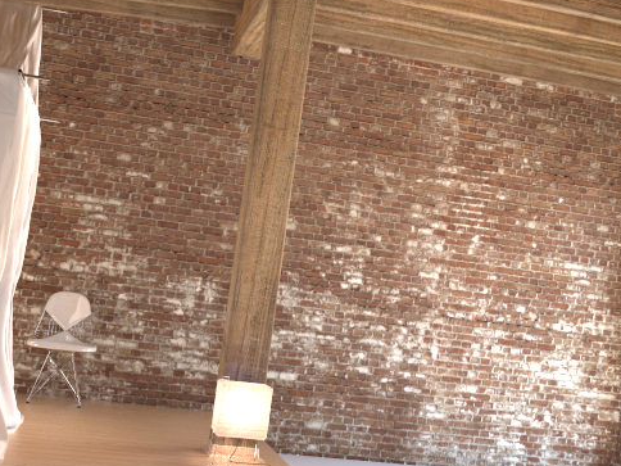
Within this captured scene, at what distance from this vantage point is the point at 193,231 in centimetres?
1001

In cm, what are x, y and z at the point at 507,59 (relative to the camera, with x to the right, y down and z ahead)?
(174, -153, 993)

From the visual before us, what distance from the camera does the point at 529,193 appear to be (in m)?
10.6

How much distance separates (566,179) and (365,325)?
240 centimetres

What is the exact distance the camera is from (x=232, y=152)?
33.1ft

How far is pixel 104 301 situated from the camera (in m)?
9.85

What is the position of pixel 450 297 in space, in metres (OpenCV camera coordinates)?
(1.31, 0.59, 10.42)

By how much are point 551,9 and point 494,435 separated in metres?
4.19

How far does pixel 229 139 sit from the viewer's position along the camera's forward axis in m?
10.1

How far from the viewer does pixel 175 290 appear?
9975 millimetres

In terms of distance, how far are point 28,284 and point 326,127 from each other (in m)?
2.91

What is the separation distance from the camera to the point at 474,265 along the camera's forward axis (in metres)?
10.5

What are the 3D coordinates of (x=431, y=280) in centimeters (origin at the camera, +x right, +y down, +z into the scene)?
(113, 44, 1039)

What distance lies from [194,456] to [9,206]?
2.01m

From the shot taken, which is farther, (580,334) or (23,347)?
(580,334)

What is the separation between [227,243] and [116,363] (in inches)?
55.3

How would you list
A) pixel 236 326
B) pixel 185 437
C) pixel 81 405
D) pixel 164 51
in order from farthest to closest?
pixel 164 51 → pixel 81 405 → pixel 185 437 → pixel 236 326

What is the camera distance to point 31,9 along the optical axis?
7.16m

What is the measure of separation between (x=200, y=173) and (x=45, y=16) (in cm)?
186

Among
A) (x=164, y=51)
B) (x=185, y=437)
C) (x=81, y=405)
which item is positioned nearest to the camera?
(x=185, y=437)

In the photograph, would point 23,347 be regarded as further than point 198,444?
Yes

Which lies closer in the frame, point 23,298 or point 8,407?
point 8,407

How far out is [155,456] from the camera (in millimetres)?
7056
